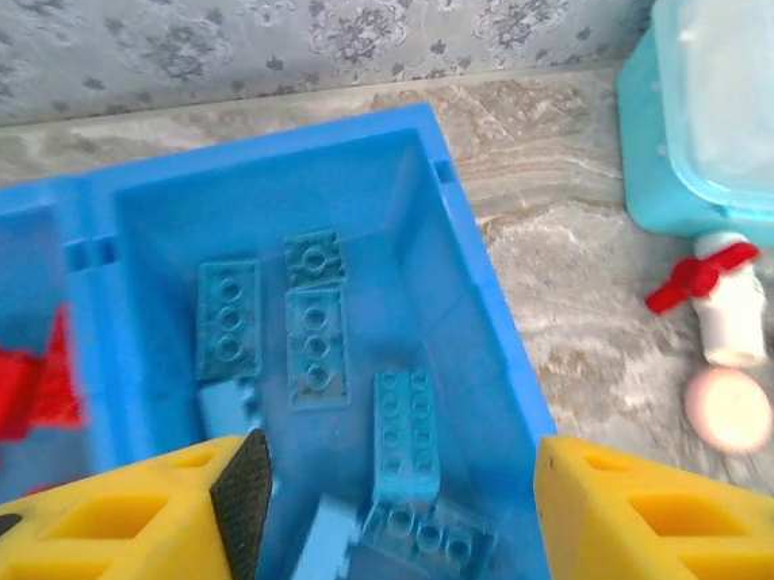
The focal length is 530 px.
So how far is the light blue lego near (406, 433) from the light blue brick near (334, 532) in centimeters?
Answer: 5.7 centimeters
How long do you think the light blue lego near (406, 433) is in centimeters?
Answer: 6.4 centimeters
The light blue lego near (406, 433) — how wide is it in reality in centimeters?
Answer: 3.1 centimeters
